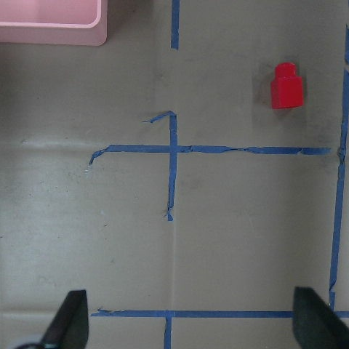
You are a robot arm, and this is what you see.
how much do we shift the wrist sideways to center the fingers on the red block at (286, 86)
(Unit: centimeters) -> right: 14.6
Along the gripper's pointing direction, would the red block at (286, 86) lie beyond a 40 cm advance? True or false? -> false
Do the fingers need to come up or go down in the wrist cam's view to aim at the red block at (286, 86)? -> up
